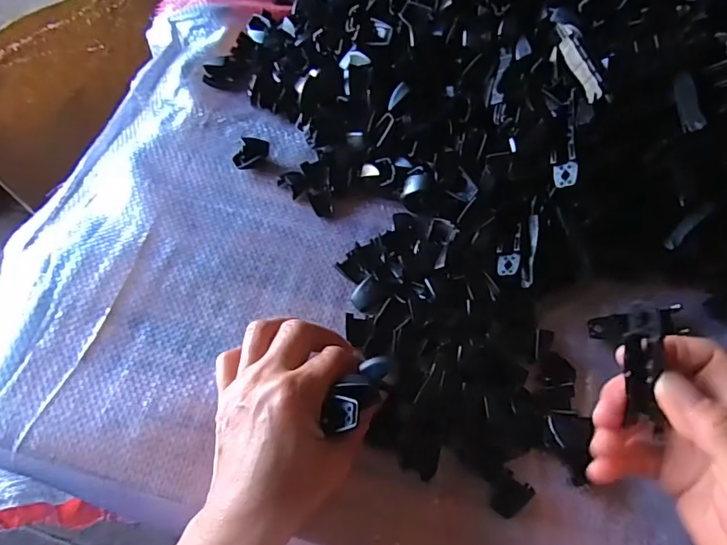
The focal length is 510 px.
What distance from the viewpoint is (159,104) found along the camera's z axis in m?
0.434

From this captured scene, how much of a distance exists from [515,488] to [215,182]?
11.80 inches

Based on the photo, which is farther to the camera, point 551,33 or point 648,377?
point 551,33

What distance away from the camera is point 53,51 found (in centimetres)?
56.8

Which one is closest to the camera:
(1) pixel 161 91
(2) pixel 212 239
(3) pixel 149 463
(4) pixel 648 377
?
(4) pixel 648 377

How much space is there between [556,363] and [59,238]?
1.182 feet

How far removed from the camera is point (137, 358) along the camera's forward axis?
0.328m

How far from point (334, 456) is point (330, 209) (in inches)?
7.29

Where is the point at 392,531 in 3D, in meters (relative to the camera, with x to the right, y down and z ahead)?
(0.016, 0.146, 0.284)

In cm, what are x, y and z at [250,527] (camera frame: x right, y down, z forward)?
(-5.3, 12.0, 23.8)

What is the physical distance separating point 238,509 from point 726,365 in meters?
0.239

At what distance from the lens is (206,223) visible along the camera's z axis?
14.79 inches

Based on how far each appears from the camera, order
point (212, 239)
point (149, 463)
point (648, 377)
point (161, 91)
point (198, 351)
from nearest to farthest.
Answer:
point (648, 377), point (149, 463), point (198, 351), point (212, 239), point (161, 91)

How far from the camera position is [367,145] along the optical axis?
0.378 metres

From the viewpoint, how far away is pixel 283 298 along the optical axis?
1.152 feet

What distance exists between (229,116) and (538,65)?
243 millimetres

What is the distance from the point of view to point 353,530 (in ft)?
0.922

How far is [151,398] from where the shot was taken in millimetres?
315

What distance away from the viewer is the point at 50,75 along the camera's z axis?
1.884 ft

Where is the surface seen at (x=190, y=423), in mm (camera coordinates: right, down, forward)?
(-105, 92, 307)

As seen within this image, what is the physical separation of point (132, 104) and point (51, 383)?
0.802ft

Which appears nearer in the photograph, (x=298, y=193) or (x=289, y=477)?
(x=289, y=477)
